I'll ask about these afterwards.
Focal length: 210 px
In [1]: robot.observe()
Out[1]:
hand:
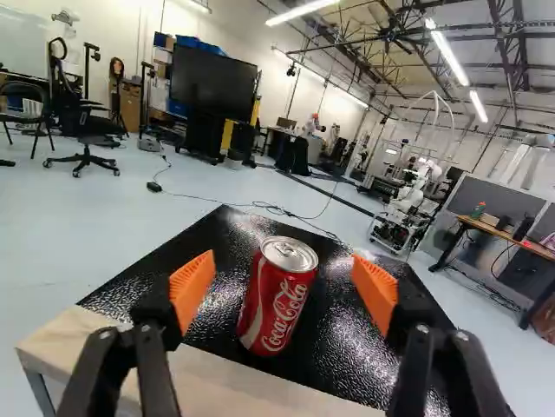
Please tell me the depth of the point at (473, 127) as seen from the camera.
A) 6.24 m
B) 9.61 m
A) 6.24 m
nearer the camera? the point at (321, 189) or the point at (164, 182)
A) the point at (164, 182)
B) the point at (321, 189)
A) the point at (164, 182)
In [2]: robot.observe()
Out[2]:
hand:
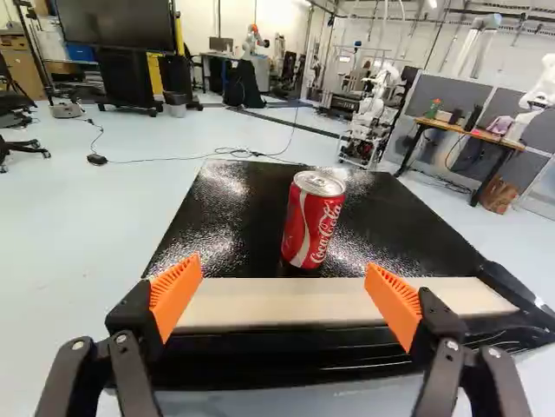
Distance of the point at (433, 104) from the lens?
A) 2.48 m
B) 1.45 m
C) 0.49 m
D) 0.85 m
A) 2.48 m
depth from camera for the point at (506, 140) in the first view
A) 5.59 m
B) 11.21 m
A) 5.59 m
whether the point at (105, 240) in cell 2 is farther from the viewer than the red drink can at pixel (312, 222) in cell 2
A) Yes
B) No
A) Yes
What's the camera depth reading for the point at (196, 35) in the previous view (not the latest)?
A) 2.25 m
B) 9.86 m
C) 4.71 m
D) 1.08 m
C) 4.71 m
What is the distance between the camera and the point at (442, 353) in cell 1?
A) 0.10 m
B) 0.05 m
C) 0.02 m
A) 0.10 m
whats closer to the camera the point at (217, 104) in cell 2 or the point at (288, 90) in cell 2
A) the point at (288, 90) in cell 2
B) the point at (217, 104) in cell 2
B) the point at (217, 104) in cell 2
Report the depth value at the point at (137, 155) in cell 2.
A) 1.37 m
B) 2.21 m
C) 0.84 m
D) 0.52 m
B) 2.21 m
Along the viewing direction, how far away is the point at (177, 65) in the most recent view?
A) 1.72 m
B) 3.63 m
B) 3.63 m
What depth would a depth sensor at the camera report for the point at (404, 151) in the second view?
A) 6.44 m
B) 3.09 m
B) 3.09 m
